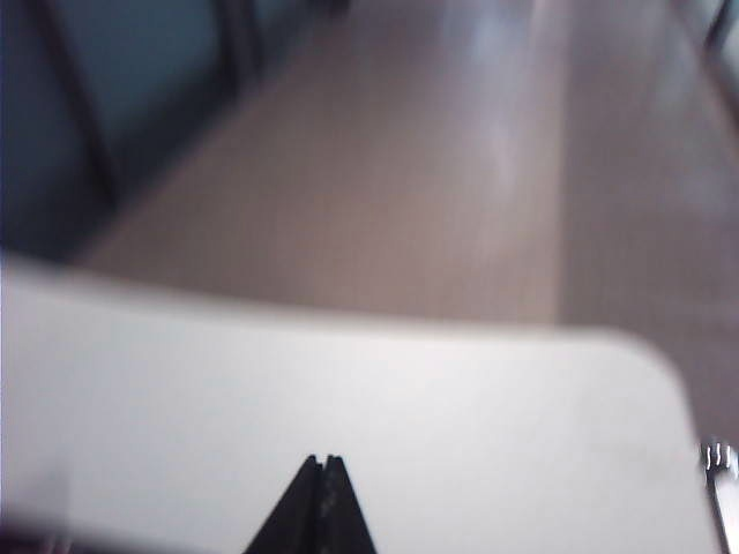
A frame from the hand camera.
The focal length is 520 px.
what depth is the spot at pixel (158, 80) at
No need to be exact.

221cm

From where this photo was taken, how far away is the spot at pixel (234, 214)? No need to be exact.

202cm

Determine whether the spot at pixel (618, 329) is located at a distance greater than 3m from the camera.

no

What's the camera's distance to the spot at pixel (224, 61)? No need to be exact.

266cm

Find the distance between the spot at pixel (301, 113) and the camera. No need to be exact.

266cm

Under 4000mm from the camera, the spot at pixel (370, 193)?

yes

